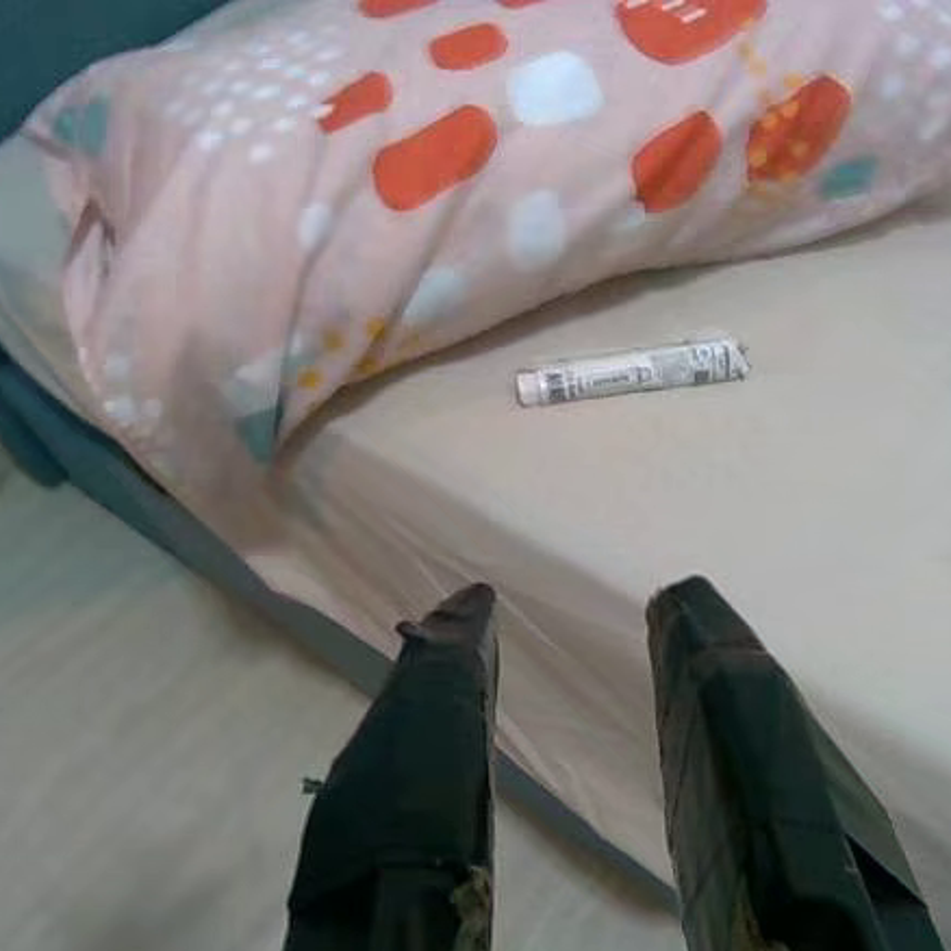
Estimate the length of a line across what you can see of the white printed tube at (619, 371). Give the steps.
Physical size ≈ 13.7 cm
Opposite edges: (518, 385), (746, 355)
Size in pixels = √((746 - 518)² + (385 - 355)²) = 230 px
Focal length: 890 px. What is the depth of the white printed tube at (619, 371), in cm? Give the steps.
Depth = focal length · physical size / size in pixels = 890 · 13.7 / 230 = 53.0 cm
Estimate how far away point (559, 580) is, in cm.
47.0
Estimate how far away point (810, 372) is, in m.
0.52
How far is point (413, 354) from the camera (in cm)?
53.7
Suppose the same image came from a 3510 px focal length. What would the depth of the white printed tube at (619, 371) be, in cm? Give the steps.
Depth = focal length · physical size / size in pixels = 3510 · 13.7 / 230 = 209.1 cm
